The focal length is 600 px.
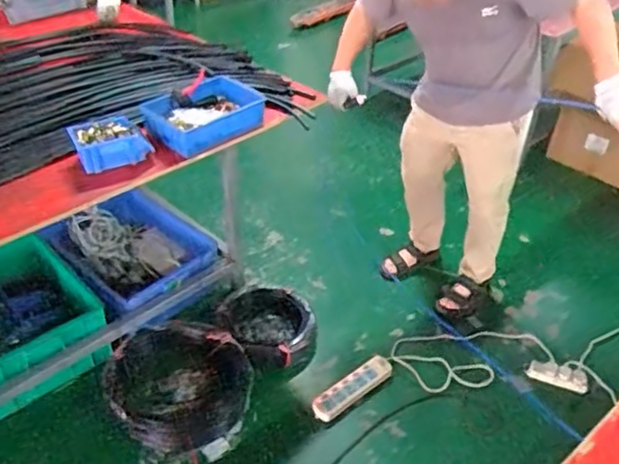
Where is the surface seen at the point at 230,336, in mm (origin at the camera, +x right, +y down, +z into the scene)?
(-249, 333, 1897)

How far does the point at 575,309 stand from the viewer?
2.203 meters

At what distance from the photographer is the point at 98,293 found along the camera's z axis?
2.051 m

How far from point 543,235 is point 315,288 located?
1039mm

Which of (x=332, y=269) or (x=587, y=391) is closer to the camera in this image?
(x=587, y=391)

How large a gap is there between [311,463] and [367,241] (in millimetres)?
978

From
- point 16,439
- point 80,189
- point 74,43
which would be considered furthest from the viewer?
point 74,43

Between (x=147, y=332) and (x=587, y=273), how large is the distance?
65.13 inches

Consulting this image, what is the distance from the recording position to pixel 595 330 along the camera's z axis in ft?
6.943

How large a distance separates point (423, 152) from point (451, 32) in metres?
0.435

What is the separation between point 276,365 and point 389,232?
0.801 metres

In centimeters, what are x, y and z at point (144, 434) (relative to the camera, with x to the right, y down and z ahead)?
(-45.5, 56.1, 165.6)

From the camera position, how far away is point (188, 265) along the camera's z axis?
6.569 ft

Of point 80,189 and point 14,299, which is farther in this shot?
point 14,299

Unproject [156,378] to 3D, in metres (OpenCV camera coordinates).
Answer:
(-0.459, 0.441, 1.803)

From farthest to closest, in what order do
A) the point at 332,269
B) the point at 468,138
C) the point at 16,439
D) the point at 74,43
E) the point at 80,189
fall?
the point at 332,269, the point at 74,43, the point at 468,138, the point at 16,439, the point at 80,189

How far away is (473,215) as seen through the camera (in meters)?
1.985

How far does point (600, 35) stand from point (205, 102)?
1064 millimetres

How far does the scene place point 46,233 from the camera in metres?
2.188

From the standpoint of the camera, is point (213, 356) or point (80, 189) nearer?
point (80, 189)

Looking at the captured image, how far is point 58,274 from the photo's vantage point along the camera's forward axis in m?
2.017

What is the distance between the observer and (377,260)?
230.7 cm

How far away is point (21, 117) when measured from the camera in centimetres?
163.4
